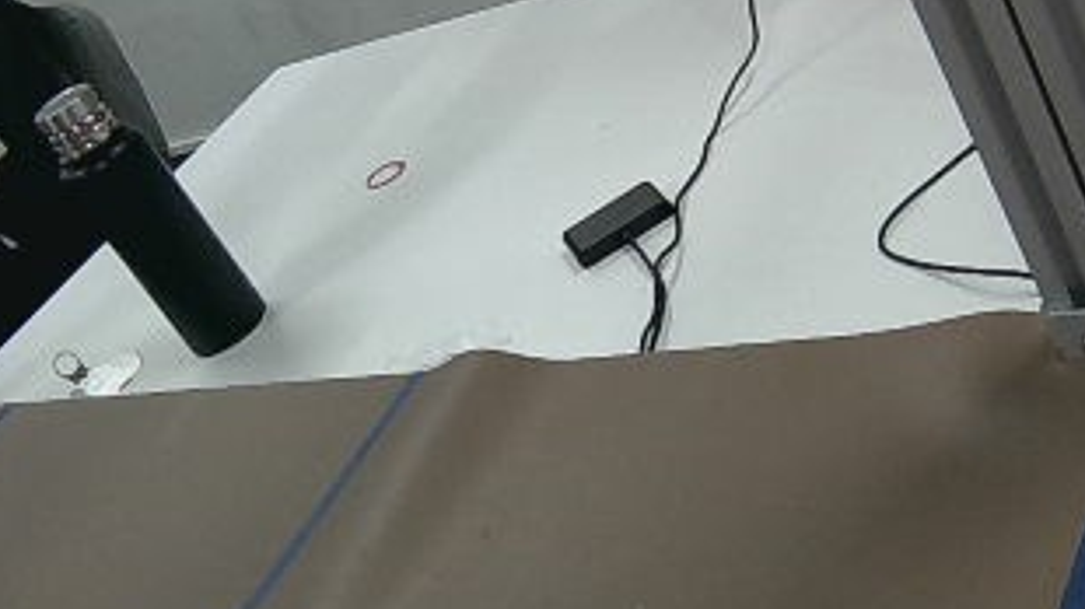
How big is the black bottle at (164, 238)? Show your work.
True size ≈ 23.2 cm
Opposite edges: (49, 100), (244, 334)
Size in pixels = √((244 − 49)² + (334 − 100)²) = 305 px
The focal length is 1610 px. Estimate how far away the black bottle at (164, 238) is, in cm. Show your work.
Depth = focal length × true size ÷ size in pixels = 1610 × 23.2 ÷ 305 = 122.5 cm
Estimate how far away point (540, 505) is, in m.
0.711
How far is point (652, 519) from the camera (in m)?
0.664
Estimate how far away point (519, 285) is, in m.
1.125
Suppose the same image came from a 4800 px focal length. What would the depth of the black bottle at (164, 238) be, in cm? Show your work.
Depth = focal length × true size ÷ size in pixels = 4800 × 23.2 ÷ 305 = 365.1 cm
